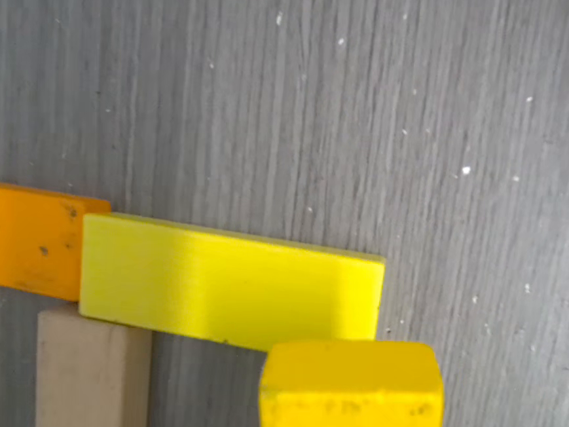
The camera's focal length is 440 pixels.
Q1. Range to pixel (x=94, y=285)?
A1. Approx. 13.6 cm

Q2. Pixel (x=94, y=285) and pixel (x=35, y=56): distance?
A2. Approx. 7.2 cm

Q3. I want to know how far pixel (x=35, y=56) is from the camera.
A3. Approx. 15.7 cm

